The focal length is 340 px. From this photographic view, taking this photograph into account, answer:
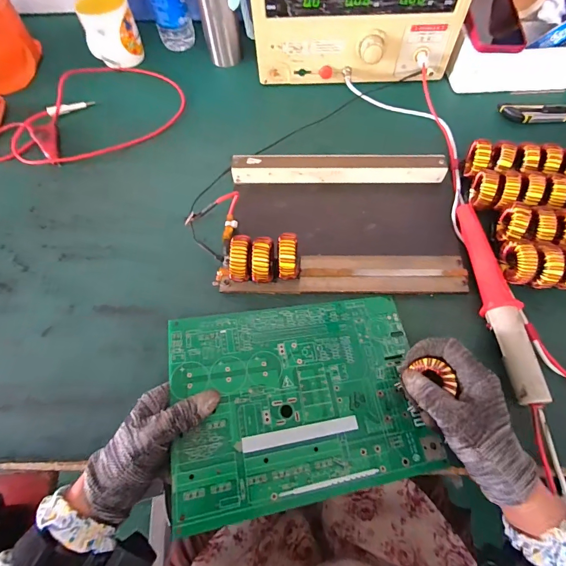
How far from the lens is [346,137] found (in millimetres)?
535

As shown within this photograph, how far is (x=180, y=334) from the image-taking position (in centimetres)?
34.8

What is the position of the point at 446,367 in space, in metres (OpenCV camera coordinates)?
(0.159, 0.081, 0.324)

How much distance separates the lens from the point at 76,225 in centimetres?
46.7

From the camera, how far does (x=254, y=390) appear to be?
1.099 ft

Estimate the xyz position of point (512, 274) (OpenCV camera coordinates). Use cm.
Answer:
(27.1, -1.0, 38.8)

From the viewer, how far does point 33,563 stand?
24.5 centimetres

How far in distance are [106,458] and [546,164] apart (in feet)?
1.940

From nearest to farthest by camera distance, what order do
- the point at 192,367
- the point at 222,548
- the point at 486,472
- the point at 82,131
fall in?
the point at 486,472
the point at 192,367
the point at 222,548
the point at 82,131

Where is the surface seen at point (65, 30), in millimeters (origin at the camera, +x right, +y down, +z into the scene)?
(-477, -556, 745)

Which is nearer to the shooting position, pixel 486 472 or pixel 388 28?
pixel 486 472

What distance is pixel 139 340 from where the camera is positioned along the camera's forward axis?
402mm

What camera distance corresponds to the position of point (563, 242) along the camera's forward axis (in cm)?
38.7

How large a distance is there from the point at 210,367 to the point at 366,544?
287 mm

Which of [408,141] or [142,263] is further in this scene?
[408,141]

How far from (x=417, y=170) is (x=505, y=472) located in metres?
0.358

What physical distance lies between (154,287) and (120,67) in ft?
1.455

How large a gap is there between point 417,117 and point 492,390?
420mm

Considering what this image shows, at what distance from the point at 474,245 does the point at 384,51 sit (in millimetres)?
351

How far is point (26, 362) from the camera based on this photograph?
390 millimetres

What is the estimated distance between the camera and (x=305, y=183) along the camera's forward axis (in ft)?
1.532

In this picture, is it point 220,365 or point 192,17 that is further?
point 192,17

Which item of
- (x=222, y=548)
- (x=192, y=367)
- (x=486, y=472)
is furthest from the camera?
(x=222, y=548)
